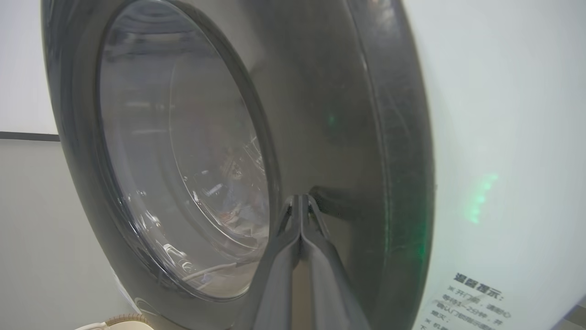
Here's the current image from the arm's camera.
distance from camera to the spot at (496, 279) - 8.3 centimeters
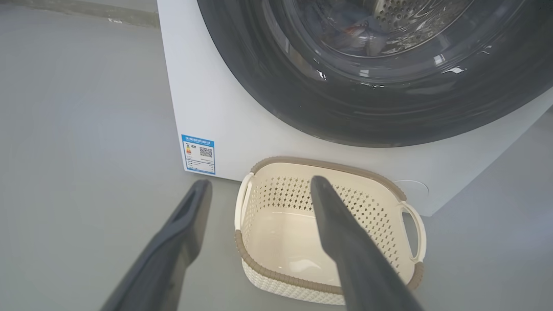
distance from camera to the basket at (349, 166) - 47.1 centimeters
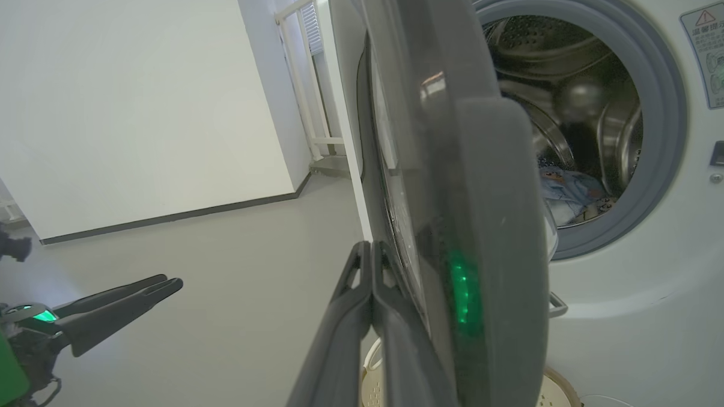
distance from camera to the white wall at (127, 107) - 141.2 centimeters
